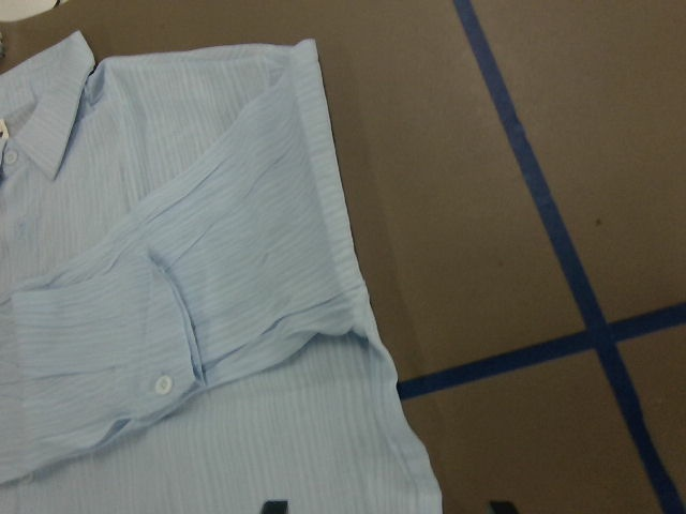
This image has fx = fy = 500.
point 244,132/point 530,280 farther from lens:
point 244,132
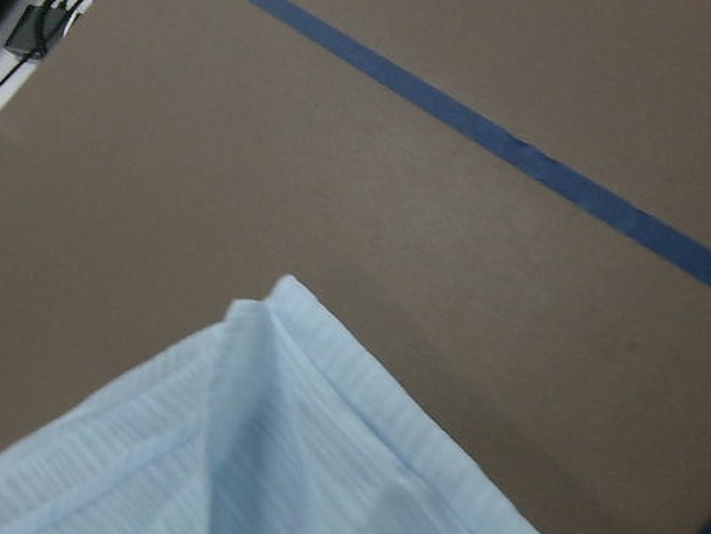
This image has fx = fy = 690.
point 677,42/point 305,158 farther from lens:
point 305,158
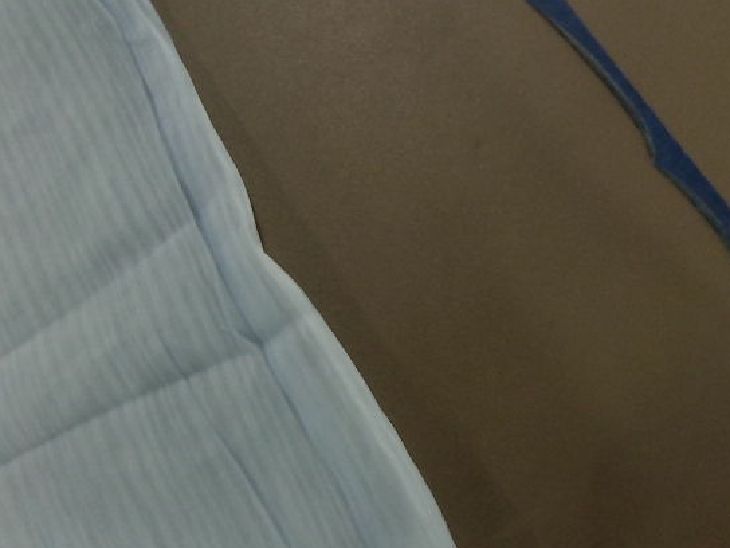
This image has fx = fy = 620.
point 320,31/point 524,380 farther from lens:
point 320,31
